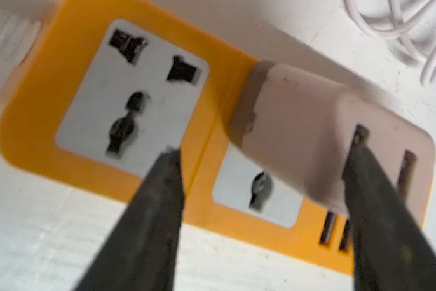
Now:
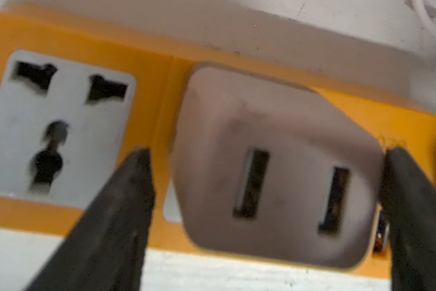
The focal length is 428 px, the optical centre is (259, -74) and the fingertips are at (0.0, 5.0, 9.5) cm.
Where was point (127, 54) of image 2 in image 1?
[206, 43]
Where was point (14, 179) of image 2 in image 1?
[95, 141]
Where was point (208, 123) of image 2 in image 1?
[305, 105]
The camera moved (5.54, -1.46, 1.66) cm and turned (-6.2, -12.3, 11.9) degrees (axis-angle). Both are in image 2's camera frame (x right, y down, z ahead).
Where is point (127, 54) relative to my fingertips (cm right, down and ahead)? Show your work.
Same point in image 1: (206, 43)
Lens distortion: small
Without the rotation = (206, 43) rotated by (6.2, 12.3, -11.9) degrees = (318, -6)
Shift in x = 318 - 127 = 191 px
Pixels from centre = 318 - 259 = 59 px
Depth = (focal length * move right - pixels from centre * move ahead) / shift = (428 * 5.54 - 59 * 1.66) / 191 = (2371.12 - 97.94) / 191 = 2273.18 / 191 = 11.9 cm
Right of the camera ~ -3.7 cm
Down from the camera ~ 3.3 cm
From the fingertips = (right, down, depth) - fingertips = (-3.7, 3.3, 11.9) - (0.0, 5.0, 9.5) = (-3.7, -1.7, 2.4) cm
Would closing now pinch that exact spot? no
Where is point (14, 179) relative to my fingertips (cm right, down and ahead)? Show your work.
Same point in image 1: (95, 141)
Lens distortion: small
Without the rotation = (95, 141) rotated by (6.2, 12.3, -11.9) degrees = (236, 95)
Shift in x = 236 - 14 = 222 px
Pixels from centre = 236 - 259 = -23 px
Depth = (focal length * move right - pixels from centre * move ahead) / shift = (428 * 5.54 - (-23) * 1.66) / 222 = (2371.12 - (-38.18)) / 222 = 2409.3 / 222 = 10.9 cm
Right of the camera ~ -6.2 cm
Down from the camera ~ 6.0 cm
From the fingertips = (right, down, depth) - fingertips = (-6.2, 6.0, 10.9) - (0.0, 5.0, 9.5) = (-6.2, 1.0, 1.4) cm
Would closing now pinch that exact spot? no
